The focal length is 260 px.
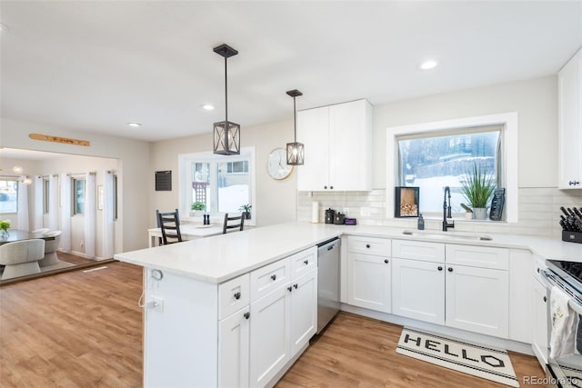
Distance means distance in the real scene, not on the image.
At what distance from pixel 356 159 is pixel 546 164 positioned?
1740 millimetres

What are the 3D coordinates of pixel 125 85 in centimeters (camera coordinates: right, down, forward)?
(-166, -109, 265)

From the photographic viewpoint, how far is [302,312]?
2080mm

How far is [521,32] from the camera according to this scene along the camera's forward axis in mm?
1777

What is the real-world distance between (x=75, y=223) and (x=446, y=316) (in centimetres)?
808

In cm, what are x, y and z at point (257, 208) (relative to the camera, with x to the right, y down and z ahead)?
(-53, 23, 421)

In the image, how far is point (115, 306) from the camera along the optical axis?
10.1ft

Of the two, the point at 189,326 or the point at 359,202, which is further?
the point at 359,202

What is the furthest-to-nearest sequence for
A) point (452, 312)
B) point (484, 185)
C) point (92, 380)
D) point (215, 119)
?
point (215, 119) > point (484, 185) > point (452, 312) > point (92, 380)

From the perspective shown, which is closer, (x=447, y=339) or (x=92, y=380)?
(x=92, y=380)

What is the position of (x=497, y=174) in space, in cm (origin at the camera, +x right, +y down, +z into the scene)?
(219, -20, 278)

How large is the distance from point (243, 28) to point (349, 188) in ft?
6.51

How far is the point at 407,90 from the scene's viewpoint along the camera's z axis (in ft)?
9.09

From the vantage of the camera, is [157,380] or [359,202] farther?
[359,202]

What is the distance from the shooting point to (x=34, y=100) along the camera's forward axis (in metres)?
2.99

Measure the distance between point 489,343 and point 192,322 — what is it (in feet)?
8.13

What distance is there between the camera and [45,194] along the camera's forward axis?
7383 millimetres

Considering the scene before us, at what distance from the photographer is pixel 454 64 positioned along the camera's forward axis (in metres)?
2.24

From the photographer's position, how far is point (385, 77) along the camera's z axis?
2.48m

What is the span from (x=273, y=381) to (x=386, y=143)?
2664mm

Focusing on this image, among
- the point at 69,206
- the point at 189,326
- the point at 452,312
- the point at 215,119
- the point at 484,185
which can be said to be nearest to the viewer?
the point at 189,326

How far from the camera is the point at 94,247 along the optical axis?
6.15 metres

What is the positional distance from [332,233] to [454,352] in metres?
1.39
